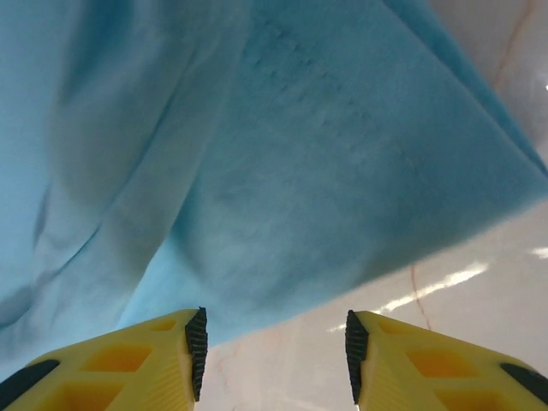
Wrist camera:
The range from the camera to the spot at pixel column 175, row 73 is 7.8 cm.
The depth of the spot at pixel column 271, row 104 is 7.9 cm.
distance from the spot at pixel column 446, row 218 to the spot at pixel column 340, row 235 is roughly 2.8 cm
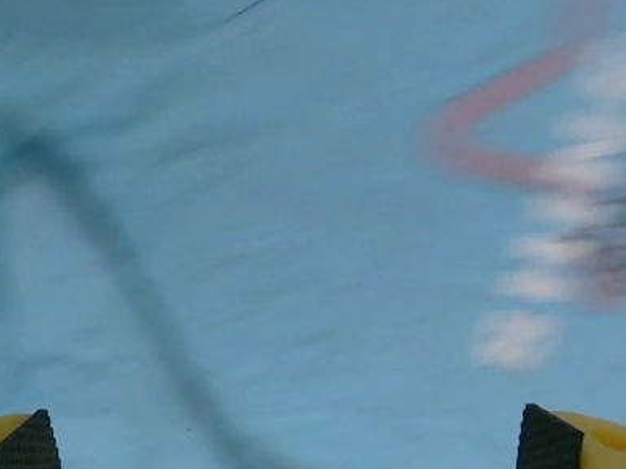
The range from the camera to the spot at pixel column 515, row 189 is 25.5 cm.
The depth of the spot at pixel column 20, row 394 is 19.8 cm.
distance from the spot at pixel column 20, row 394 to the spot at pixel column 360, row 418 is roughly 12.9 cm
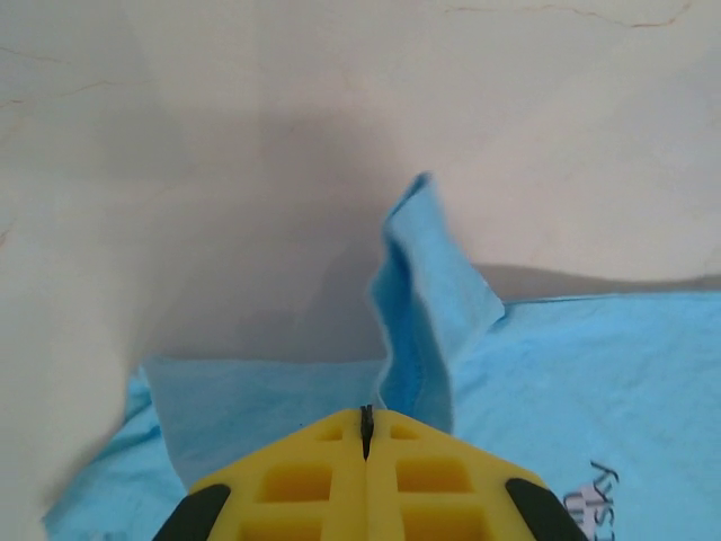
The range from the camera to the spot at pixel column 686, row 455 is 27.8 cm.
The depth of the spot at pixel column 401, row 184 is 26.5 cm.
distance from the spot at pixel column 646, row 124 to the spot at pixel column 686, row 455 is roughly 22.2 cm
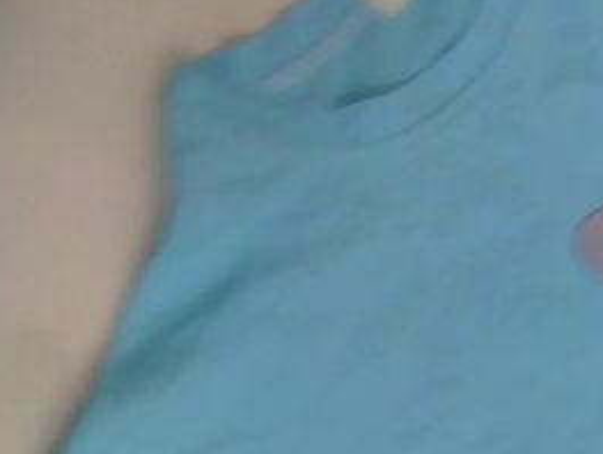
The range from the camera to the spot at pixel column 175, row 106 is 31.7 cm.
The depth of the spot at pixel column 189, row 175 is 31.5 cm.
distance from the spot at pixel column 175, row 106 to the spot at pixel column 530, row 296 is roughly 15.1 cm
